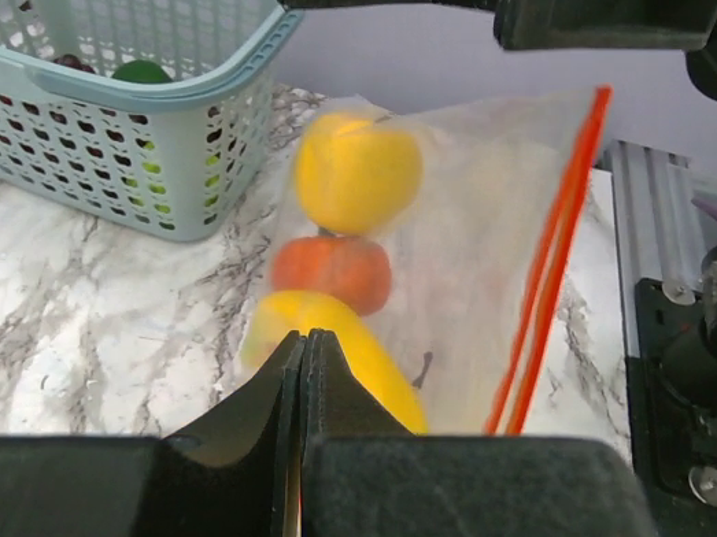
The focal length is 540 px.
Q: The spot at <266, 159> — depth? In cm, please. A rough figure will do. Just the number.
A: 54
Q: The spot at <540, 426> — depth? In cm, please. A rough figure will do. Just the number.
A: 41
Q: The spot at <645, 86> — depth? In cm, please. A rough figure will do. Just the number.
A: 58
